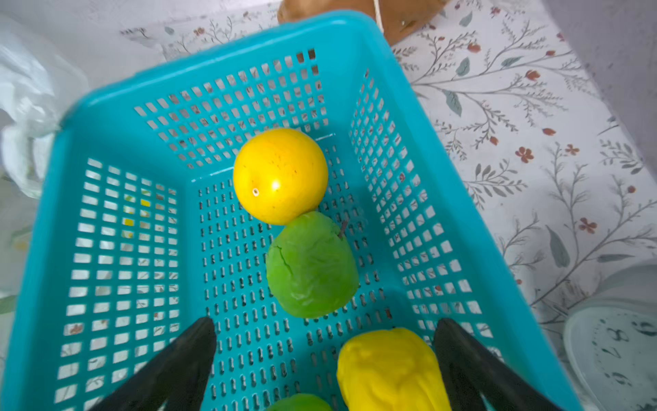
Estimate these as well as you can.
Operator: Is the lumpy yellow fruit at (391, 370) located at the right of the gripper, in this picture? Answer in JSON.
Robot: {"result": true}
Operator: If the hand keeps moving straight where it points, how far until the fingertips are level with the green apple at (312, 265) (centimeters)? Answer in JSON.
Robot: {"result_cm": 7.2}
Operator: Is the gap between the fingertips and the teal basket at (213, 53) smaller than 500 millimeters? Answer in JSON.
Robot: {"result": true}
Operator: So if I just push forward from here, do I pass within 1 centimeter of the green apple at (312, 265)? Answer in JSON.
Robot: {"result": false}
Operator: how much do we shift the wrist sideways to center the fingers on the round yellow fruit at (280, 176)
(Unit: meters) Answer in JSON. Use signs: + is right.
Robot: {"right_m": -0.041}
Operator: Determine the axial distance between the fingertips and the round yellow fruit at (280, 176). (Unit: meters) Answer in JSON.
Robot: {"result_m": 0.124}
